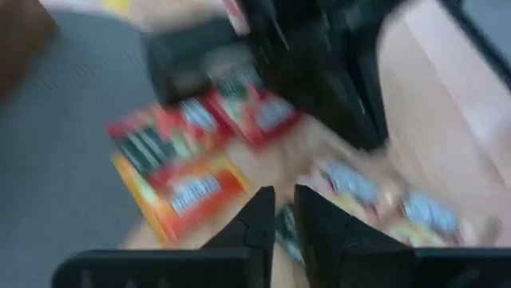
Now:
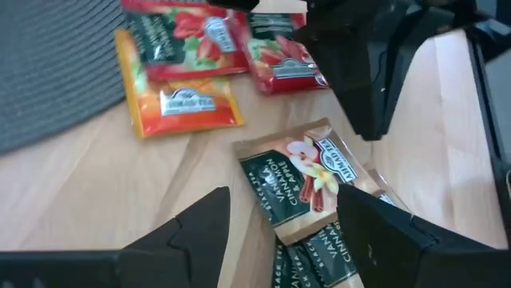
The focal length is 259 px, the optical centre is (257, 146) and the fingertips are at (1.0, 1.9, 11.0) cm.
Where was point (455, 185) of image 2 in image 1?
[485, 137]
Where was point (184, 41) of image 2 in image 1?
[170, 140]
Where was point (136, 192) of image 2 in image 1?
out of view
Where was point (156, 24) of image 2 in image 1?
[142, 137]
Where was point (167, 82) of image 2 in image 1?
[171, 183]
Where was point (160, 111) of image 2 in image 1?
[176, 214]
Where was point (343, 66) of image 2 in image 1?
[315, 98]
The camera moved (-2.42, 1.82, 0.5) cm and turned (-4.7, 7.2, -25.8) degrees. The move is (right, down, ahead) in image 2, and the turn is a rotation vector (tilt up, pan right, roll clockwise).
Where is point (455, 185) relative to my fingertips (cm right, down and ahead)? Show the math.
Match in image 1: (485, 137)
Lens distortion: small
With the camera's turn undone = (485, 137) rotated by (4.7, -7.2, 25.8) degrees = (420, 202)
Shift in x = 420 - 455 = -35 px
Pixels from centre = 420 - 257 = 163 px
Depth = (focal length * move right - pixels from centre * move ahead) / shift = (259 * (-2.42) - 163 * 0.5) / (-35) = (-626.78 - 81.5) / (-35) = -708.28 / (-35) = 20.2 cm
Right of the camera ~ 15.6 cm
Down from the camera ~ 3.0 cm
Offset = (right, down, depth) - fingertips = (15.6, 3.0, 20.2) - (1.0, 1.9, 11.0) = (14.6, 1.1, 9.2) cm
Between the fingers? no
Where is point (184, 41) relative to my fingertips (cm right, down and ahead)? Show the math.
Match in image 1: (170, 140)
Lens distortion: small
With the camera's turn undone = (170, 140) rotated by (4.7, -7.2, 25.8) degrees = (149, 71)
Shift in x = 149 - 184 = -35 px
Pixels from centre = 149 - 257 = -108 px
Depth = (focal length * move right - pixels from centre * move ahead) / shift = (259 * (-2.42) - (-108) * 0.5) / (-35) = (-626.78 - (-54)) / (-35) = -572.78 / (-35) = 16.4 cm
Right of the camera = (x - centre x) * depth / focal length = (184 - 257) * 16.4 / 259 = -4.6 cm
Down from the camera = (y - centre y) * depth / focal length = (41 - 146) * 16.4 / 259 = -6.6 cm
Offset = (right, down, depth) - fingertips = (-4.6, -6.6, 16.4) - (1.0, 1.9, 11.0) = (-5.6, -8.5, 5.4) cm
Between the fingers? no
